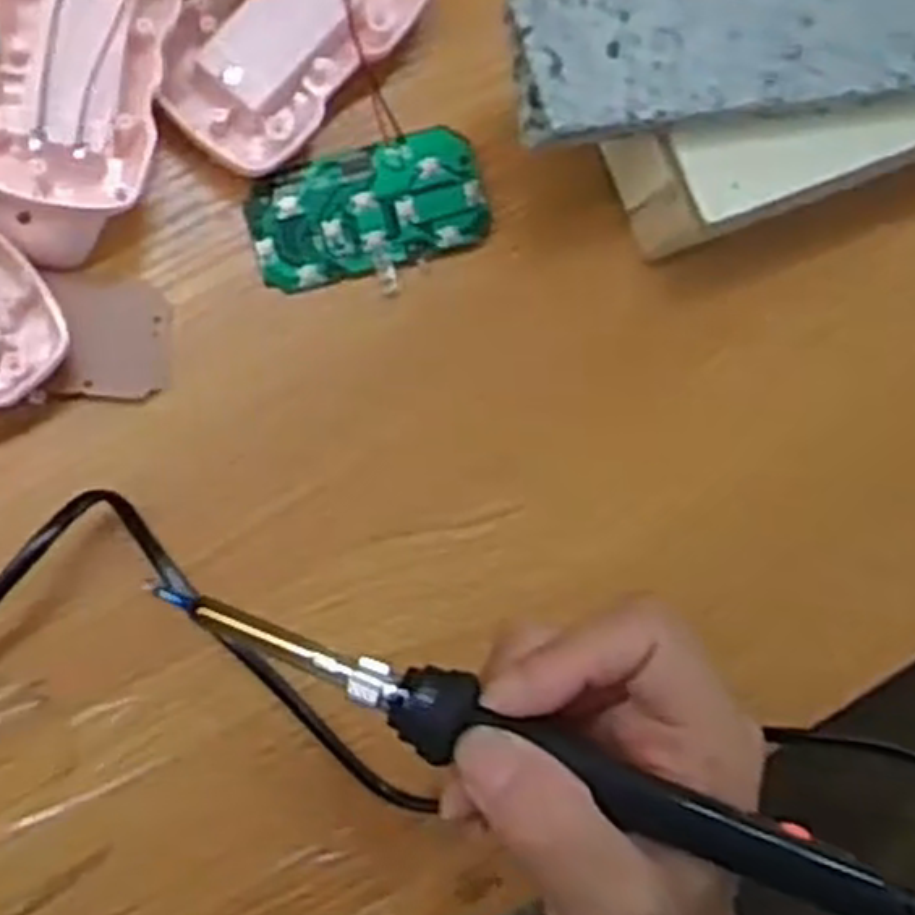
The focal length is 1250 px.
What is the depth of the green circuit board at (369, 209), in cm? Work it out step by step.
Opposite edges: (250, 239), (481, 177)
Real span ~ 7.5 cm
Span in the image = sqrt((481 - 250)**2 + (239 - 177)**2) = 239 px
Depth = focal length * real span / span in the image = 1250 * 7.5 / 239 = 39.2 cm
